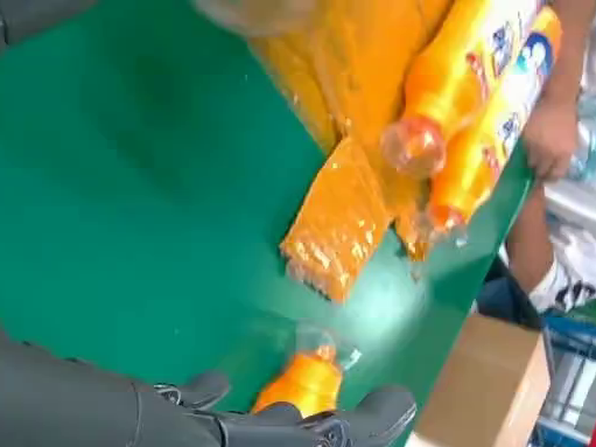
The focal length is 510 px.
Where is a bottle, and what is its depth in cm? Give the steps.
Pixel: (456, 69)
Edge pixels: (421, 54), (489, 97)
Size in pixels = sqrt((489 - 421)^2 + (97 - 54)^2) = 80 px
Real size ≈ 7.5 cm
Distance = focal length * real size / size in pixels = 510 * 7.5 / 80 = 47.8 cm
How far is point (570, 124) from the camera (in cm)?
72.3
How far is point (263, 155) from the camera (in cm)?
38.7
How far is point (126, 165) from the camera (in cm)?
30.1
